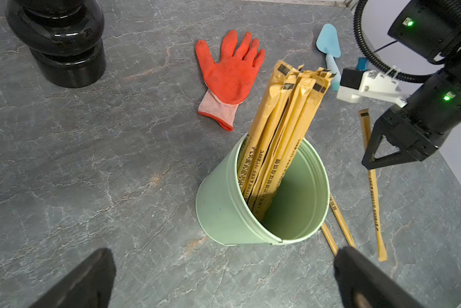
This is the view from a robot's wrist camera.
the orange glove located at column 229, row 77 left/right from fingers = 19 mm right
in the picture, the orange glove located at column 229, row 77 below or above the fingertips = above
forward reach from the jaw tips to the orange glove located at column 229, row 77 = 374 mm
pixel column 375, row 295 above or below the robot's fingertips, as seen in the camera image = below
